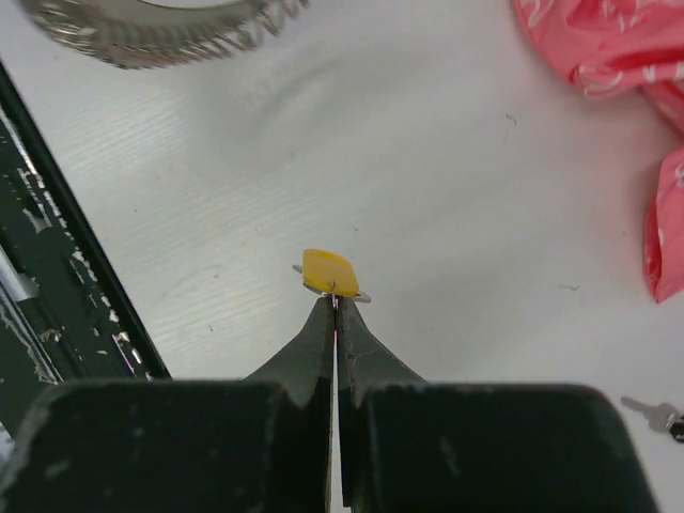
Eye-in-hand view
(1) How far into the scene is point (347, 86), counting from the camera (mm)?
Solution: 286 mm
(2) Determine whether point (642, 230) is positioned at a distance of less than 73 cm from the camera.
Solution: yes
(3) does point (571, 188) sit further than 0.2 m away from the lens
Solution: yes
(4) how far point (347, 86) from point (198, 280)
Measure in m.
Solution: 0.173 m
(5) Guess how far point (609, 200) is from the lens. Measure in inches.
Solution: 12.2 in
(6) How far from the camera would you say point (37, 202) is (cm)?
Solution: 28.5 cm
